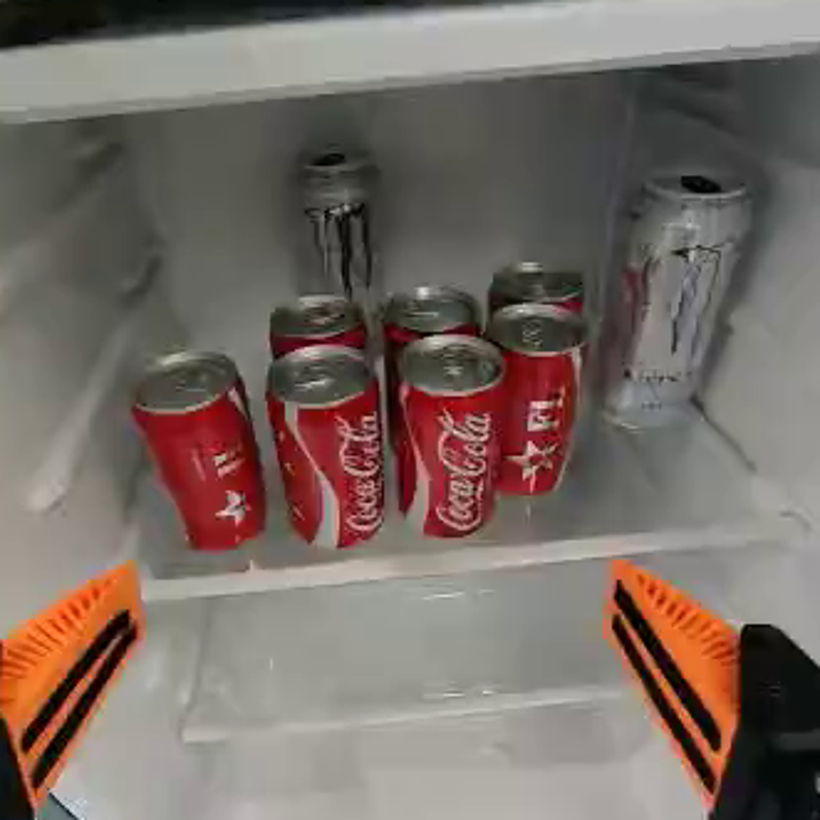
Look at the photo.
> If a vertical crop line were drawn between the taller-looking can at (335, 226) and the silver can at (677, 296), which side, left or right, should you keep to retain the silver can at (677, 296)?
[a] left
[b] right
b
> If a robot used the silver can at (677, 296)'s position as its estimate of where the taller-looking can at (335, 226) is, which way would that estimate be off in the image, left or right?
[a] left
[b] right
b
